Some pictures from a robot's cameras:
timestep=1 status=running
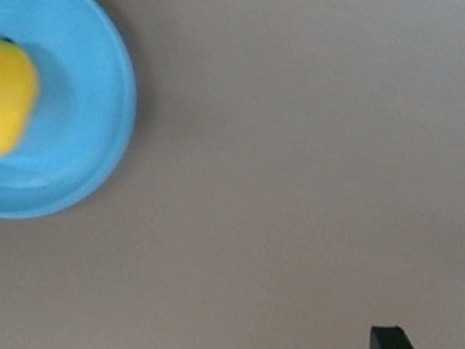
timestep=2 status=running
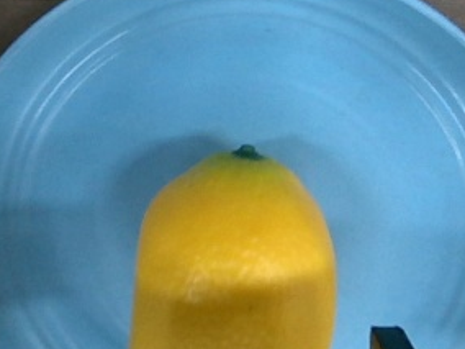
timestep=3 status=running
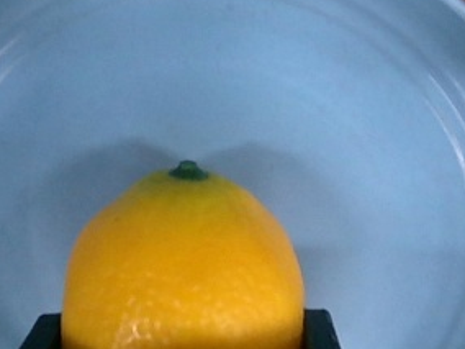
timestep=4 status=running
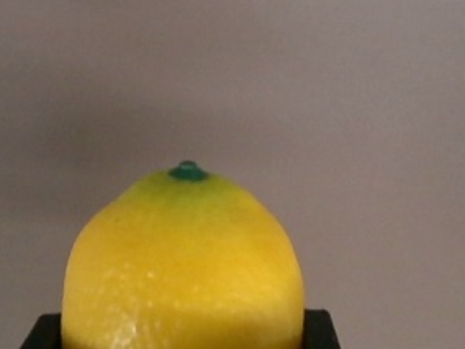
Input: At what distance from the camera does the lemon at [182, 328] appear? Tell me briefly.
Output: It's 5 inches away.
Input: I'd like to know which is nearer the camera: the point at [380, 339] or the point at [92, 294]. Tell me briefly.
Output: Going with the point at [92, 294].
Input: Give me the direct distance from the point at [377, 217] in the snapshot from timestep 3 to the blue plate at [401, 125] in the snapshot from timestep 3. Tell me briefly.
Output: Best guess: 1 inch.
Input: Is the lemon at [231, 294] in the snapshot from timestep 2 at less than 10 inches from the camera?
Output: Yes
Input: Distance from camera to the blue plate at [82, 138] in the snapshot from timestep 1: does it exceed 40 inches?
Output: No
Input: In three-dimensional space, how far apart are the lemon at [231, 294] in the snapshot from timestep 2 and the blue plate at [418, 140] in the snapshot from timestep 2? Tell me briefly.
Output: They're about 3 inches apart.
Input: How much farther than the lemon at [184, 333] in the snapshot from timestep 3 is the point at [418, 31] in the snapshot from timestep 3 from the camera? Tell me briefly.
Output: 1 inch more distance.
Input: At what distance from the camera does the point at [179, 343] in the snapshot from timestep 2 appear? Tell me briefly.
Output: The camera is 7 inches from the point at [179, 343] in the snapshot from timestep 2.
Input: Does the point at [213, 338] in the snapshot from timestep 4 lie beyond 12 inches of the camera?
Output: No
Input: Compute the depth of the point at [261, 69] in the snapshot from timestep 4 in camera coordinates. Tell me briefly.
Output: Its depth is about 13 inches.
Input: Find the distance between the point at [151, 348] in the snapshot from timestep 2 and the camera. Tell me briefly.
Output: The depth is 7 inches.
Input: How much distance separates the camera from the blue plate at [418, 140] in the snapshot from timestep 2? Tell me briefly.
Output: Depth: 8 inches.
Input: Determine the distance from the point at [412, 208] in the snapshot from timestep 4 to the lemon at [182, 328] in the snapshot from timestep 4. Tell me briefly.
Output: Around 10 inches.
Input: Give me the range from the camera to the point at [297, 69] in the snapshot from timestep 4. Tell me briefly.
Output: Depth: 13 inches.
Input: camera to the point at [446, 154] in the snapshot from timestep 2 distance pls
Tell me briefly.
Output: The camera is 8 inches from the point at [446, 154] in the snapshot from timestep 2.
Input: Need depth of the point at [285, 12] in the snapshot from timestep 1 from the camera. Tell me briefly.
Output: Close to 18 inches.
